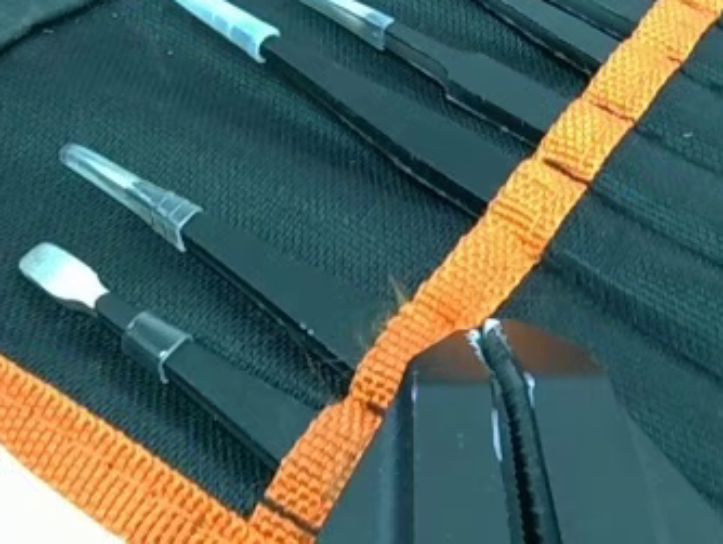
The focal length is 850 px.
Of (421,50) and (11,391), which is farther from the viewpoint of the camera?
(421,50)

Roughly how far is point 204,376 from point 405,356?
26 mm

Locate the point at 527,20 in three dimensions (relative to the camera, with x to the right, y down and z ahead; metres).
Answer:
(0.028, -0.042, 0.143)

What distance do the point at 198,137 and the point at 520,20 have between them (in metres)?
0.06

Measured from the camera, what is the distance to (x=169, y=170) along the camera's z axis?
0.13 meters

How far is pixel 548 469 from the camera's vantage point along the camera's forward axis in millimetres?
67

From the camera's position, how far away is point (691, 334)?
109 mm

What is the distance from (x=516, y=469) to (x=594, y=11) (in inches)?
3.95

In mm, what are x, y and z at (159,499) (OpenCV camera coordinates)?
(-24, 26, 99)

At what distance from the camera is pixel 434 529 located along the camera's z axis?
6.2cm

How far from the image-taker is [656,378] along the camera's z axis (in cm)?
10.7

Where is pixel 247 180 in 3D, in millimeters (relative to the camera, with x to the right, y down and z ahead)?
(-17, -13, 126)

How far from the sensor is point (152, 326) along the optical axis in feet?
0.36

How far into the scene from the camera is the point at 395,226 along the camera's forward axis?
122 millimetres

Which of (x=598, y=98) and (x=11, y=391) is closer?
(x=11, y=391)

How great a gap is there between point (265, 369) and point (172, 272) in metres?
0.02

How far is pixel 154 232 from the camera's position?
0.12 meters

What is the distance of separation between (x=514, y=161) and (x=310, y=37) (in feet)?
0.14

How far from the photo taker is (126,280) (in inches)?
4.62

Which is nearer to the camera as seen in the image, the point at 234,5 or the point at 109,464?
the point at 109,464
